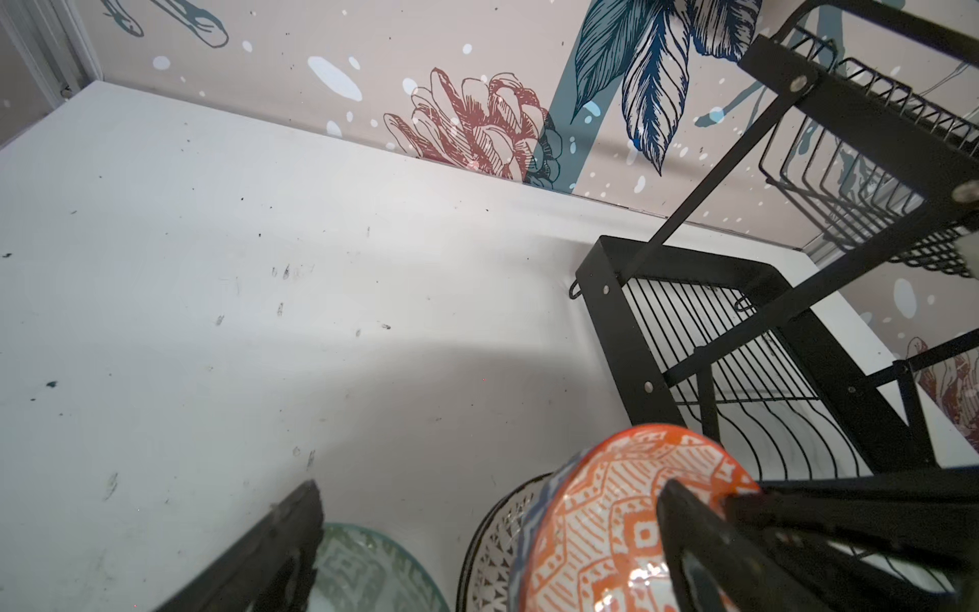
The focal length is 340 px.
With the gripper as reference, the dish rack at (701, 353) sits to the right.
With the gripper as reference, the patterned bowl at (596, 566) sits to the right.
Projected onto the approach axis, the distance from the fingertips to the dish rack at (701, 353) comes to 13 cm.
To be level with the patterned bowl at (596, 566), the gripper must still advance 2 cm.
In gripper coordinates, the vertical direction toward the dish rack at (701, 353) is down.
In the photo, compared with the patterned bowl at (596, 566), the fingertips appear higher.
